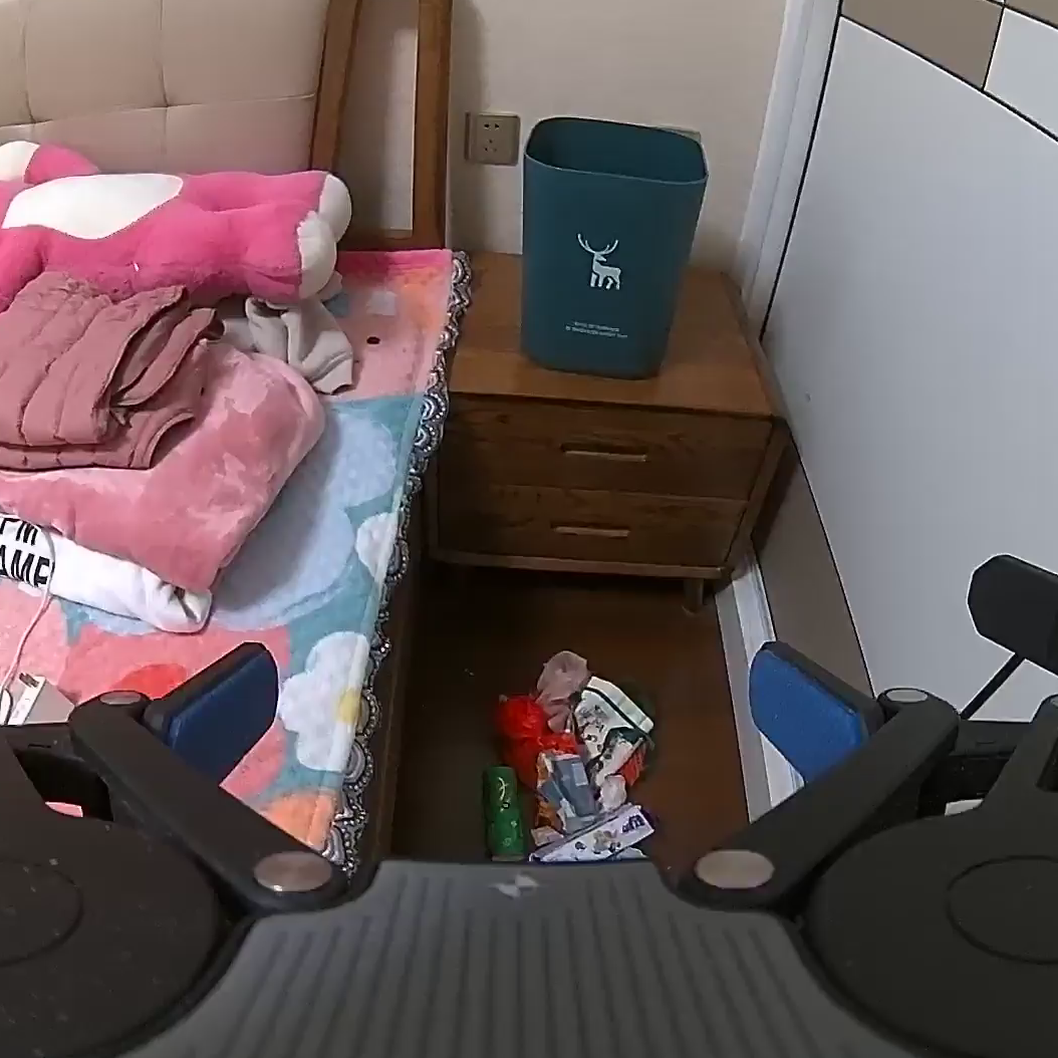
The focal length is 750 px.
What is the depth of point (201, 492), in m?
0.622
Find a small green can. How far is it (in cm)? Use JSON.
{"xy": [503, 804], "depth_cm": 94.9}
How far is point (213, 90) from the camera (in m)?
0.875
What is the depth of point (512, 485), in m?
1.059
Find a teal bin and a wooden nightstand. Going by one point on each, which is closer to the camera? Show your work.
Teal bin: at (609, 193), depth ~ 77.2 cm
Wooden nightstand: at (559, 469), depth ~ 103.6 cm
Depths: 77.2 < 103.6
Closer to the camera: teal bin
